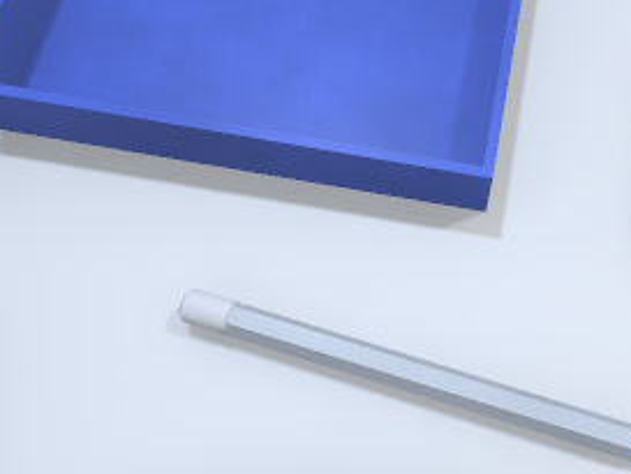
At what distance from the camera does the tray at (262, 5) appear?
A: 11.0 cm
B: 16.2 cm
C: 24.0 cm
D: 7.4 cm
C

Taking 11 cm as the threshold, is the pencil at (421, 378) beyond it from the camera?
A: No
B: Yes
B

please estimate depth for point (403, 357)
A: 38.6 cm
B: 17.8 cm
B

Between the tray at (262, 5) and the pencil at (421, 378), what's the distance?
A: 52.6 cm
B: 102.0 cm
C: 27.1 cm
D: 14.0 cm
D

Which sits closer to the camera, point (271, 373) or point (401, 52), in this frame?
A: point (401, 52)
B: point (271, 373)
B

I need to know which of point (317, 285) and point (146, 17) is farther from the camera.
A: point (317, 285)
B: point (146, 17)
B

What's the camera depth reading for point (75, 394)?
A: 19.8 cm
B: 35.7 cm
A

